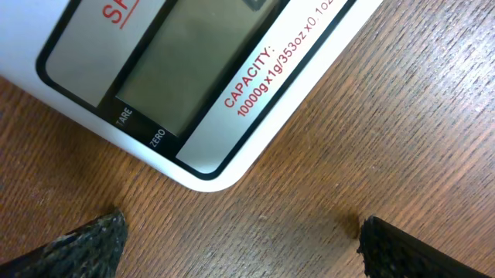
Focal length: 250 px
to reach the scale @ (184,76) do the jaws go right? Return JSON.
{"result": false}
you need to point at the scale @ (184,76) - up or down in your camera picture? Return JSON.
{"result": "up"}
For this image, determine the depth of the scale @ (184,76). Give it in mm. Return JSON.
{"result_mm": 68}
